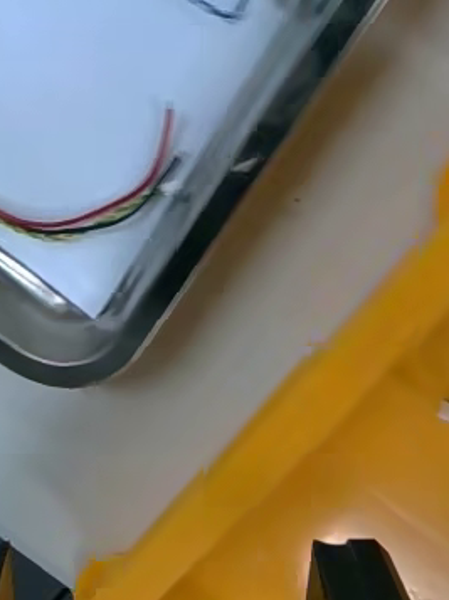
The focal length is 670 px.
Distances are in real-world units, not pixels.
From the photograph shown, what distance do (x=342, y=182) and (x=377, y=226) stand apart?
2.0 centimetres

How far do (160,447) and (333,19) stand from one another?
185mm

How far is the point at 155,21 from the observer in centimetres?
21.7

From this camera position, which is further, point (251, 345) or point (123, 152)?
point (251, 345)

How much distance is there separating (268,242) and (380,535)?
13.0 centimetres

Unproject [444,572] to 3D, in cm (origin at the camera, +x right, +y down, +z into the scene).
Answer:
(8.7, 10.8, 28.4)

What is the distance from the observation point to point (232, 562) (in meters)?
0.301

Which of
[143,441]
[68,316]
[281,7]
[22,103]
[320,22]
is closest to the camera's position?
[320,22]

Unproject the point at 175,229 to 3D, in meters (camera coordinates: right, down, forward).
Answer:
(-0.017, -0.025, 0.230)

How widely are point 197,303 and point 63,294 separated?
5.4 centimetres

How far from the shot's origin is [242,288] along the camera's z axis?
25.4 centimetres

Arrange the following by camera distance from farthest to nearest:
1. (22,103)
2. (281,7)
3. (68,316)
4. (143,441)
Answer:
(143,441) > (68,316) > (22,103) > (281,7)

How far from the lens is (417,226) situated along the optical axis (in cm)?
23.4

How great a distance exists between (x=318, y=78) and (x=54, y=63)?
9.8cm

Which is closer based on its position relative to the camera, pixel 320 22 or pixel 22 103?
pixel 320 22

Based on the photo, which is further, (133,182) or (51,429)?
(51,429)

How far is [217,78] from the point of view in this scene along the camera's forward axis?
221 millimetres

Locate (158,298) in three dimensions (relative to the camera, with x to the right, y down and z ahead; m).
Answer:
(-0.023, -0.001, 0.227)

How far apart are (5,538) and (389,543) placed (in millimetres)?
178

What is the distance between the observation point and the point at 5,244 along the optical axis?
0.259 meters

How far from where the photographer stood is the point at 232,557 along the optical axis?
30.0 cm

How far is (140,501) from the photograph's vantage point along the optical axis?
300mm

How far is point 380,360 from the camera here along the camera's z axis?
18.2 cm
